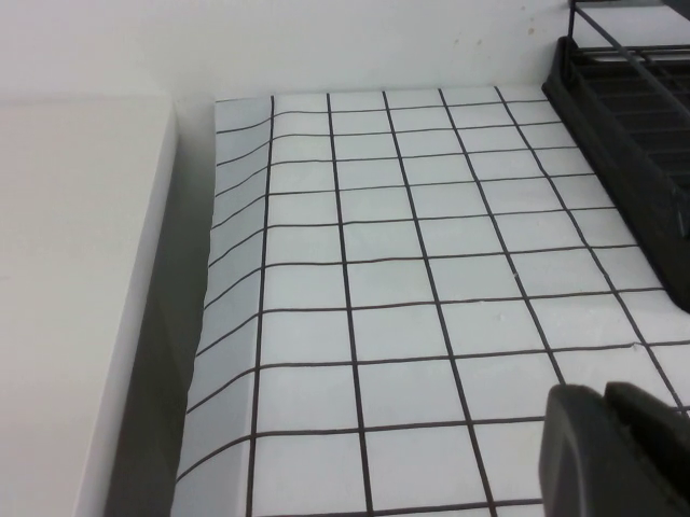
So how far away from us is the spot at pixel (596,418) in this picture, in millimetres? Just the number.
98
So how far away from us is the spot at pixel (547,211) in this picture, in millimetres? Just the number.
470
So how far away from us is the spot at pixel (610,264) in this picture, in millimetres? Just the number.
423
